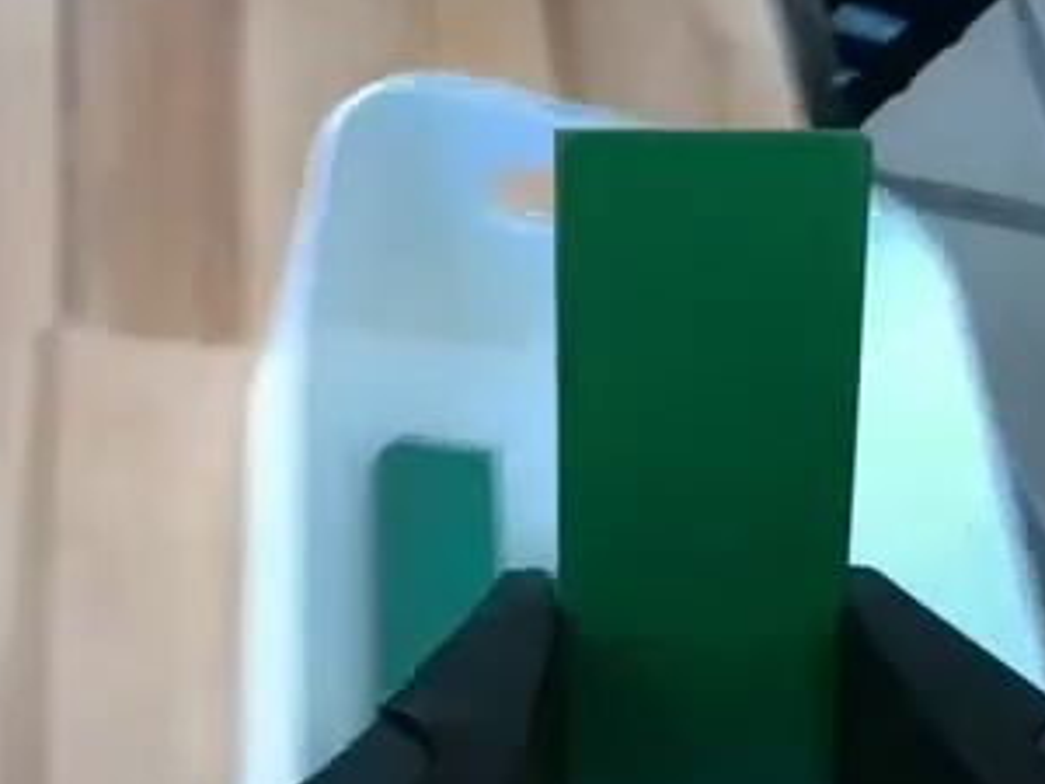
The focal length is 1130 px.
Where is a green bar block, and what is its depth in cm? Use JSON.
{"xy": [708, 217], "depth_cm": 9.0}
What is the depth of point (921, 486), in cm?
24.7
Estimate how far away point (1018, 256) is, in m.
2.111
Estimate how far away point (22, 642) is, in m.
0.211
